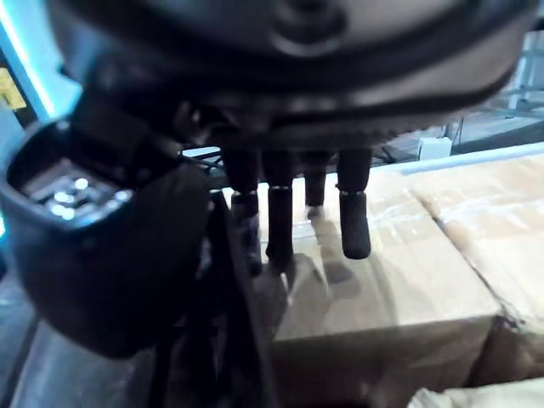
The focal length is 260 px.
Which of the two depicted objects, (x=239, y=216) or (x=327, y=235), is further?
(x=327, y=235)

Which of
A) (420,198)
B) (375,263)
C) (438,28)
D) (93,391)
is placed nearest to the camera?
(438,28)

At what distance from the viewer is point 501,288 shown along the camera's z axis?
11.8 centimetres

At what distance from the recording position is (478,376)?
109 mm

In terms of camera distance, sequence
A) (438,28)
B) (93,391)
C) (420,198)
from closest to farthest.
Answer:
(438,28) < (93,391) < (420,198)

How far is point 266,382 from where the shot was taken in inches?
2.93

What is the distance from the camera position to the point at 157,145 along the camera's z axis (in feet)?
0.198

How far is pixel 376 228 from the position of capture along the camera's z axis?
0.153m

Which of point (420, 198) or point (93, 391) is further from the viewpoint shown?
point (420, 198)

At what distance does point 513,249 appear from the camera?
0.136m

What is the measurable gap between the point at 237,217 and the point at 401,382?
0.100 meters

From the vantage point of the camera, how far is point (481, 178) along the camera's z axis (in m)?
0.192

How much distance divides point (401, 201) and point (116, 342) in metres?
0.165

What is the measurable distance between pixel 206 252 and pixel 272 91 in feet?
0.178

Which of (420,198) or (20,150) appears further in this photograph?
(420,198)

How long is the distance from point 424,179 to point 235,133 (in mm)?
185

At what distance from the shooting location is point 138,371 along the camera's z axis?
95 millimetres

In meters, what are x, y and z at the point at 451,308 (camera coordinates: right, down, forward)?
(0.072, 0.041, 0.108)

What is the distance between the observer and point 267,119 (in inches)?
2.31

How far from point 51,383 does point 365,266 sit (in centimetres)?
14.8

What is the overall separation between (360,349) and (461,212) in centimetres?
11.6

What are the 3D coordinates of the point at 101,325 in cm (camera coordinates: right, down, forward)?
(-4.0, 2.6, 5.9)

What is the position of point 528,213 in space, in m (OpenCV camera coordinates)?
(0.150, 0.002, 0.155)
